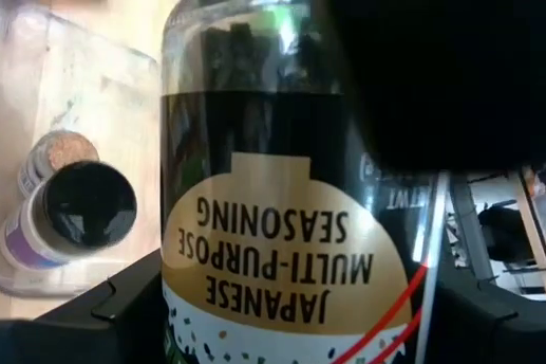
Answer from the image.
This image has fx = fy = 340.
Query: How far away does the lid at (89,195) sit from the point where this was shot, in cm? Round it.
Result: 16 centimeters
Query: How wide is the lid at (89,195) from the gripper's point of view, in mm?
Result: 42 millimeters
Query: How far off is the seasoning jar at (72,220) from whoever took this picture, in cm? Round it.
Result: 15 centimeters
